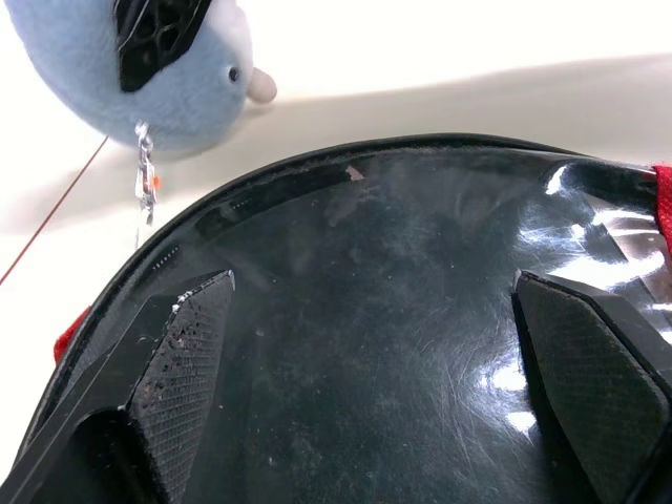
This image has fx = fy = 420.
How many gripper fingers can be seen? Two
Between the point near 420,315 and the point at 426,105, which is further from where the shot was taken? the point at 426,105
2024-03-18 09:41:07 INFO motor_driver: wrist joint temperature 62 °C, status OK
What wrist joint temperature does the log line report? 62 °C
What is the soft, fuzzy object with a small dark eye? It is a plush toy animal.
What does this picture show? A robot gripper's two black fingers are over a shiny, scratched black surface with a curved edge, with a blue and white plush toy beside it on a pale surface.
